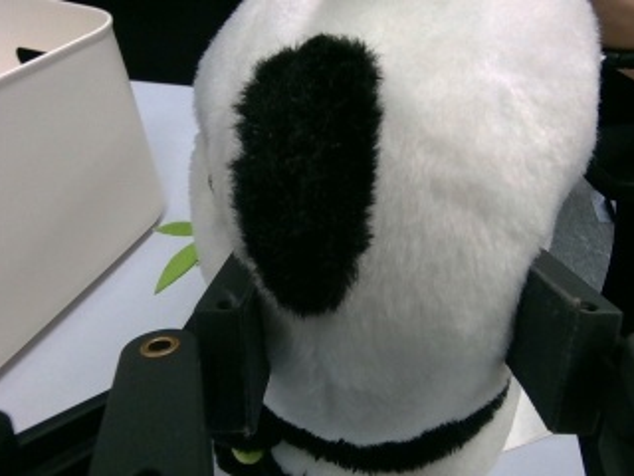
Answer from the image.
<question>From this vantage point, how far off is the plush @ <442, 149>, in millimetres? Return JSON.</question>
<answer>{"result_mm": 73}</answer>
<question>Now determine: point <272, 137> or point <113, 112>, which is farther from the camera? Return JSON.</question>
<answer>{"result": "point <113, 112>"}</answer>
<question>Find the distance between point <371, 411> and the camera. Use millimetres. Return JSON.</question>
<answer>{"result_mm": 104}</answer>
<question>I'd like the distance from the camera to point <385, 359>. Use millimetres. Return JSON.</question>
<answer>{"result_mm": 96}</answer>
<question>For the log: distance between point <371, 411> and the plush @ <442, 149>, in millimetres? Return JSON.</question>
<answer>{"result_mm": 66}</answer>
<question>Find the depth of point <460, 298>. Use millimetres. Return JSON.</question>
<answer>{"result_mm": 77}</answer>
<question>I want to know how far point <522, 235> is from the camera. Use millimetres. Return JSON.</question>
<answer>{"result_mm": 78}</answer>
